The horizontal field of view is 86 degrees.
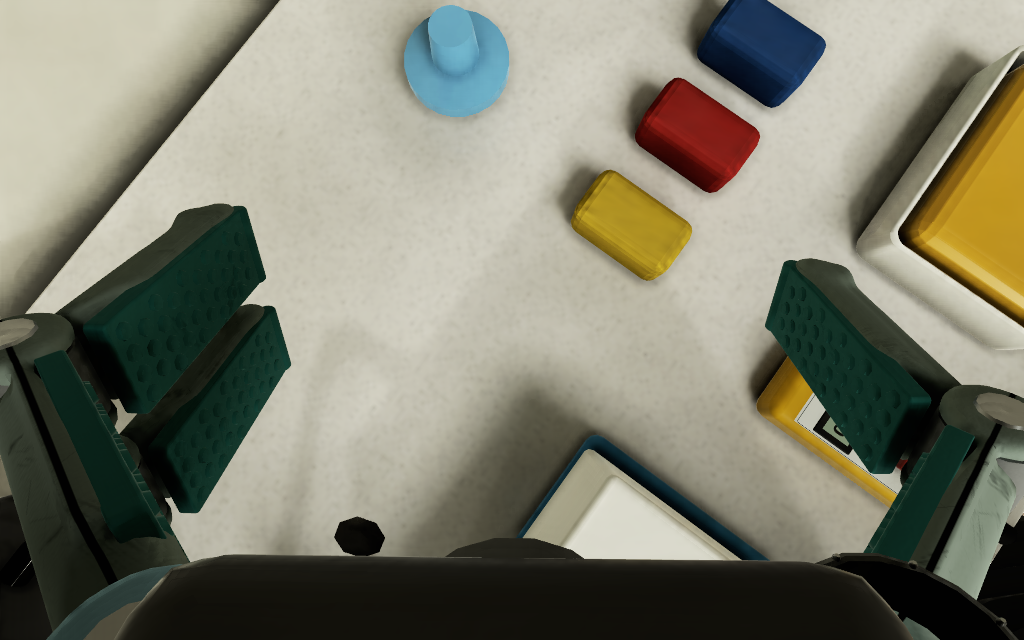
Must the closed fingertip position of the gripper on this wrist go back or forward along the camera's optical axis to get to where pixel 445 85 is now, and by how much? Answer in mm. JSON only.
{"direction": "forward", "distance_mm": 215}

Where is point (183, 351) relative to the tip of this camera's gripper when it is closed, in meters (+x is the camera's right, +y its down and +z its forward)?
(-0.062, 0.013, -0.032)

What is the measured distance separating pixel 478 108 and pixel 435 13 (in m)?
0.059

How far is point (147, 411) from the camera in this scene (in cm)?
9.1

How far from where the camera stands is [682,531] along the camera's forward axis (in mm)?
255

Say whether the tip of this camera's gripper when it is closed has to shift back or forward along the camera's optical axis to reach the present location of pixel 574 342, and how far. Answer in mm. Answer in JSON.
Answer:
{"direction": "forward", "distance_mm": 240}

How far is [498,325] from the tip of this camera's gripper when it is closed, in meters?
0.242

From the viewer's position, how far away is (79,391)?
69mm

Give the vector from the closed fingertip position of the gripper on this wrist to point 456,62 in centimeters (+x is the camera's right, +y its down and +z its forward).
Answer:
(-3.6, -14.9, 20.0)

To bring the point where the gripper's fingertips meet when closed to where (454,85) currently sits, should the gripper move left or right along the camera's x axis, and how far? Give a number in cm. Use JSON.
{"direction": "left", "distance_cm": 3.8}

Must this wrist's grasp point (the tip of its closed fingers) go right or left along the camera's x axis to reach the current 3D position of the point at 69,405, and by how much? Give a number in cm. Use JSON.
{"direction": "left", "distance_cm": 5.6}

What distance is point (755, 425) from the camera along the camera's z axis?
36.6 cm

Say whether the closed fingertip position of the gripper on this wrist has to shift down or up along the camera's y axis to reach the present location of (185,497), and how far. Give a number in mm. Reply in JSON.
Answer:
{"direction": "down", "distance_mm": 40}

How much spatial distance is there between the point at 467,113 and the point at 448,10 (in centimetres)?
6.0

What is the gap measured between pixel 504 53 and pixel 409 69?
6.2cm

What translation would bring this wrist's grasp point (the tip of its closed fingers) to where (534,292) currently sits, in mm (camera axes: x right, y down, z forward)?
(13, -12, 243)

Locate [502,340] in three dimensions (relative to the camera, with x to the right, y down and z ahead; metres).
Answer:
(-0.006, 0.014, 0.373)

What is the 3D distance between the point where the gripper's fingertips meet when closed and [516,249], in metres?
0.249

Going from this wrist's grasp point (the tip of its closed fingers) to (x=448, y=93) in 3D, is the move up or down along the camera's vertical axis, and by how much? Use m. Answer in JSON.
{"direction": "up", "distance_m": 0.137}

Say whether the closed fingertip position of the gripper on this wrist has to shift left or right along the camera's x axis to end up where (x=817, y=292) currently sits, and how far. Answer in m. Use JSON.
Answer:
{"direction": "right", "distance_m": 0.061}
